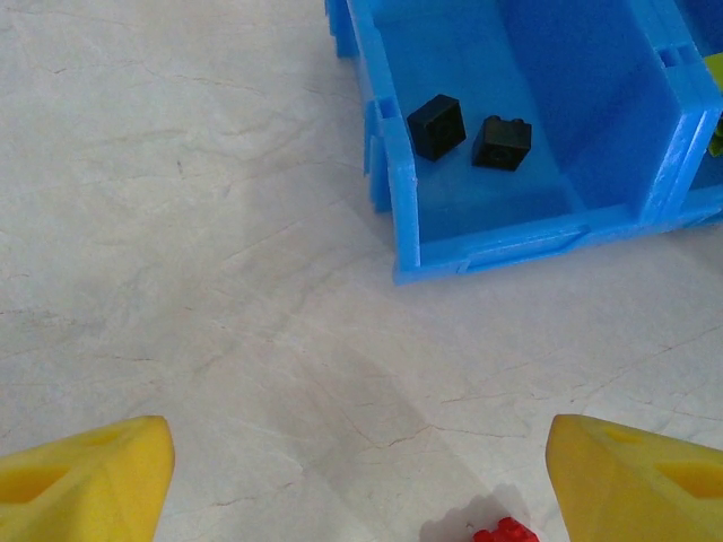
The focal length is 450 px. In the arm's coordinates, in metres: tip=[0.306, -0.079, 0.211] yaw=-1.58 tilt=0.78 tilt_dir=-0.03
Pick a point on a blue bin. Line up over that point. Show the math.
Blue bin: at (611, 84)
Spot straight below the gripper: (352, 428)
Offset right in the picture ≈ 0.149 m
Offset up in the picture ≈ 0.184 m
Picture right, in the arm's axes = (cos(yaw), sin(yaw)) = (cos(-1.58), sin(-1.58)) = (-0.009, -1.000)
Picture up, in the arm's axes = (-sin(yaw), cos(yaw)) = (1.000, -0.009)
Move = offset right × picture right + offset up × picture up = 0.149 × (-0.009, -1.000) + 0.184 × (1.000, -0.009) = (0.183, -0.151) m
New position = tip + move = (0.306, -0.079) + (0.183, -0.151) = (0.489, -0.230) m
Length of the move = √(0.183² + (-0.151)²) = 0.237 m
Lined up before moving (within 0.02 m)? 0.237 ≥ 0.02, so no
